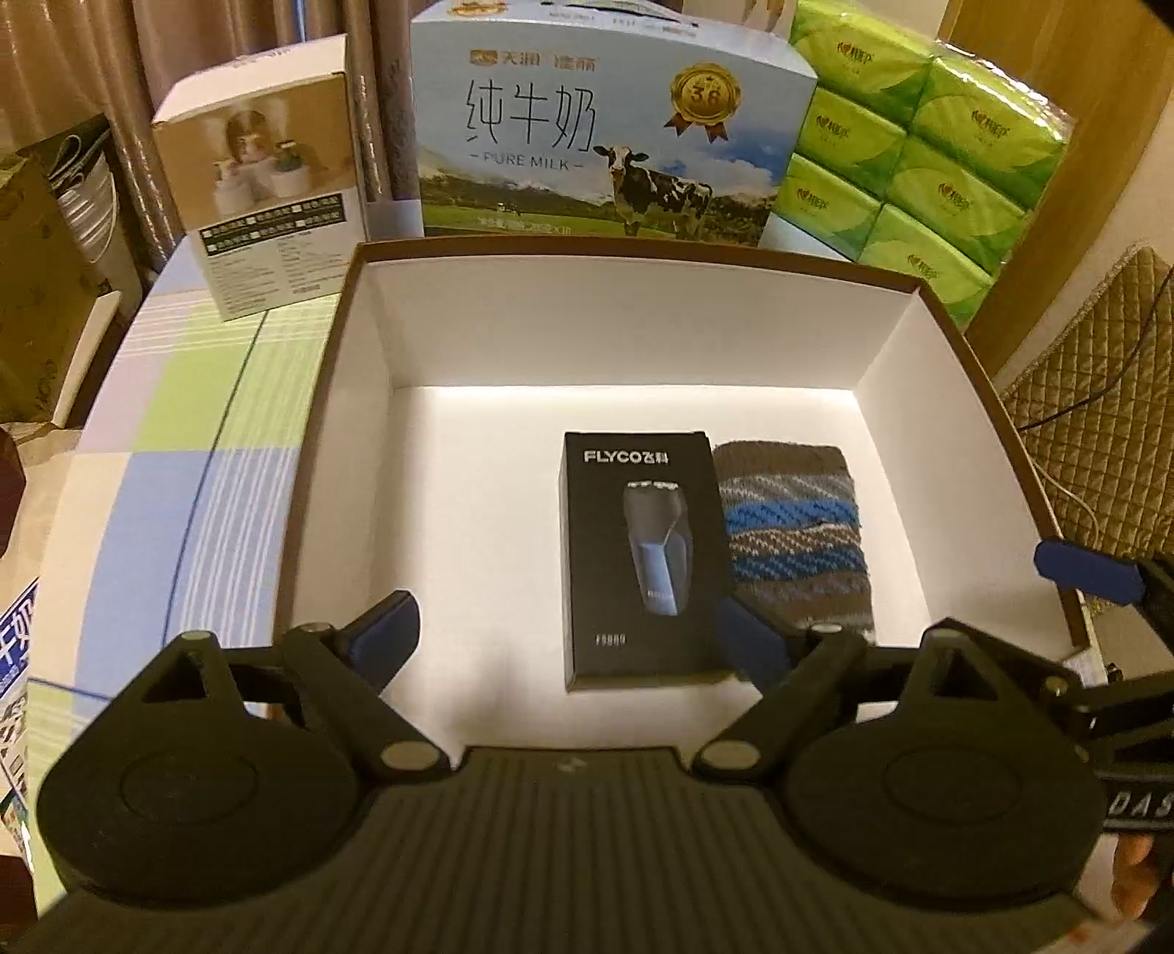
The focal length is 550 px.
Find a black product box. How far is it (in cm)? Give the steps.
Location: (646, 551)
Endpoints: (563, 560), (729, 556)
Span in pixels = √((729 - 563)² + (560 - 556)²) = 166 px
True span ≈ 8.0 cm
Distance = focal length × true span / span in pixels = 550 × 8.0 / 166 = 26.5 cm
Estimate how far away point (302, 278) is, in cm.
36.3
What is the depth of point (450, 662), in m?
0.257
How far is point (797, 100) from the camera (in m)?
0.281
